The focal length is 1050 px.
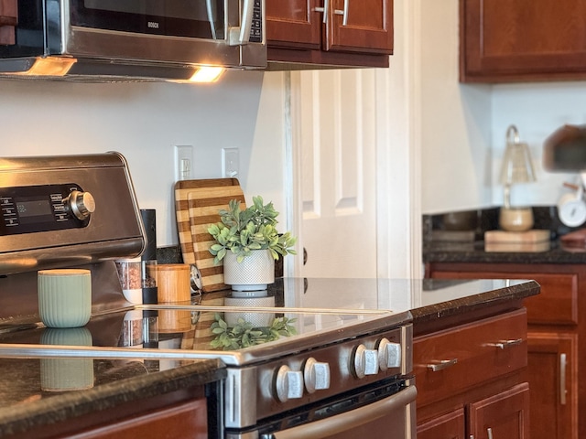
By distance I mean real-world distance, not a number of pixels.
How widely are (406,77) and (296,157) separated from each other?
2.49 feet

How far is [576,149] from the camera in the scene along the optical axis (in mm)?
4105

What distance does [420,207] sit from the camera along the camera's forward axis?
12.2 feet

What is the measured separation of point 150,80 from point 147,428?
38.2 inches

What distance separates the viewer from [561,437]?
3.55 meters

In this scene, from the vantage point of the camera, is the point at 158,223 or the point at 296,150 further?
the point at 296,150

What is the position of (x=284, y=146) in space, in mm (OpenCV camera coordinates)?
(-25, -205, 2973)

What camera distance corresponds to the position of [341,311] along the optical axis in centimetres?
212

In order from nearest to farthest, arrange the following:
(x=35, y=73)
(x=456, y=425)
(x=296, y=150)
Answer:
(x=35, y=73), (x=456, y=425), (x=296, y=150)

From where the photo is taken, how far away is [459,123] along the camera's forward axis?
404 centimetres

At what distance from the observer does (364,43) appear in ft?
8.54

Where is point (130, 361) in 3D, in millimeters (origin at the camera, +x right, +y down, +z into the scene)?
(-251, 219, 1624)

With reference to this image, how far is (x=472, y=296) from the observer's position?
2404mm

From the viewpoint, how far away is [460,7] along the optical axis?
13.1 feet

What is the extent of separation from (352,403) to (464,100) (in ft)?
7.72

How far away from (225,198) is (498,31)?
170 cm

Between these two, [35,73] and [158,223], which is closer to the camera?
[35,73]

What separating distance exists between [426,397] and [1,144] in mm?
1035

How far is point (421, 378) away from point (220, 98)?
92 centimetres

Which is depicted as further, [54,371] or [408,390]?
[408,390]

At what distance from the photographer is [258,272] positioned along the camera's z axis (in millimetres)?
2527

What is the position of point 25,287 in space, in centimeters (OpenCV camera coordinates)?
(-52, 13, 203)

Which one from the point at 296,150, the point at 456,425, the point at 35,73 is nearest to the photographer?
the point at 35,73
